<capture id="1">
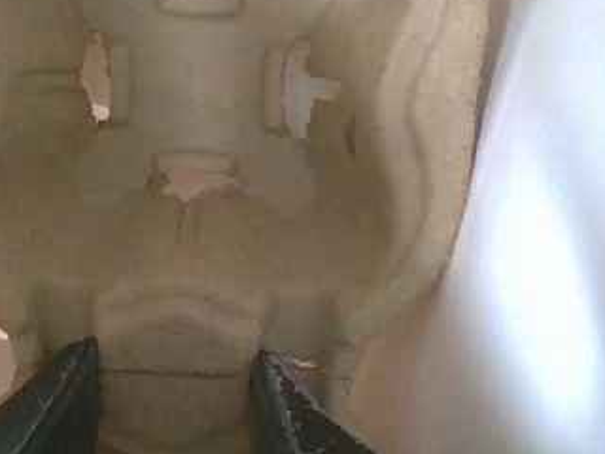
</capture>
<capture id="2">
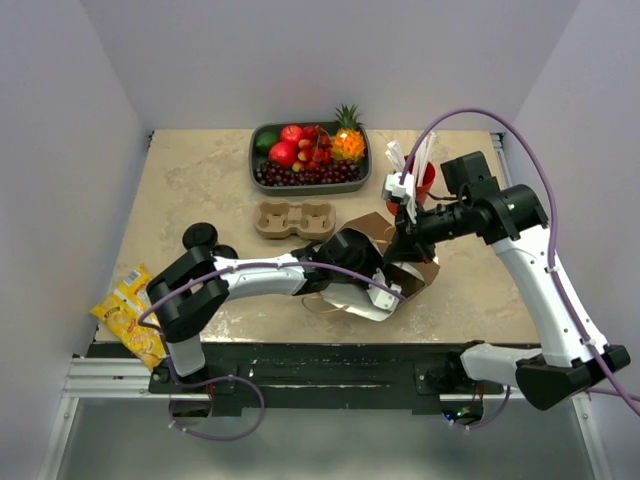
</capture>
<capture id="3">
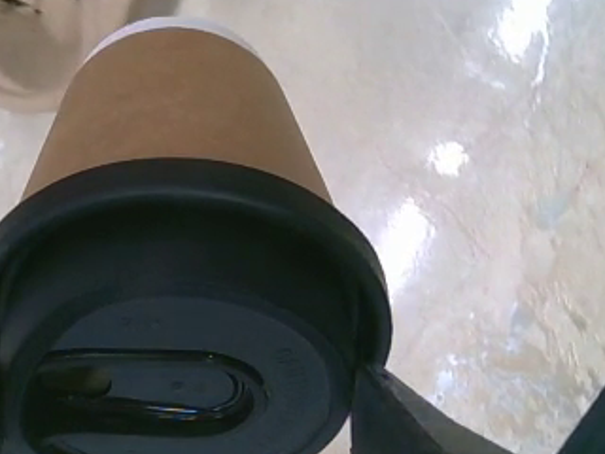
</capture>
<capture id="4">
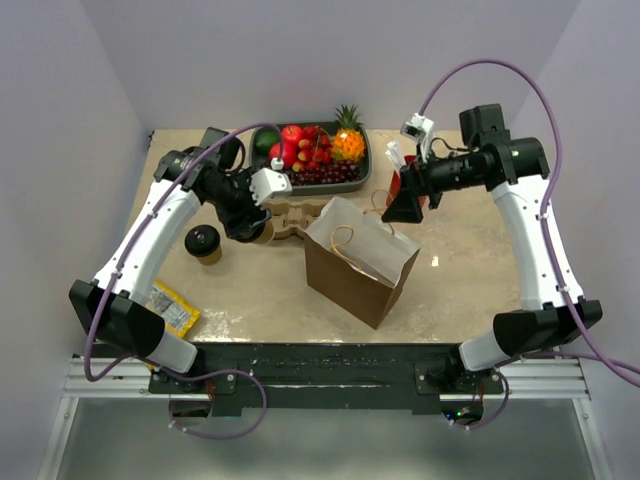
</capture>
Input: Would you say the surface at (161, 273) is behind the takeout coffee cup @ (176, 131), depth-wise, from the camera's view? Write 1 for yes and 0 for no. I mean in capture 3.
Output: 0
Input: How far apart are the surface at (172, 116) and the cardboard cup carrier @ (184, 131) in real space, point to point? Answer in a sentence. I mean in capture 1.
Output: From the surface at (172, 116) to the cardboard cup carrier @ (184, 131) it is 0.4 centimetres.
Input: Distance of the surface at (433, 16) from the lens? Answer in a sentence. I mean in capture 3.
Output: The depth of the surface at (433, 16) is 32.5 centimetres.
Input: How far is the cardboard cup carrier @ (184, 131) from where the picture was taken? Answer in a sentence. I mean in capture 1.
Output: Looking through the camera, the cardboard cup carrier @ (184, 131) is about 16.1 centimetres away.
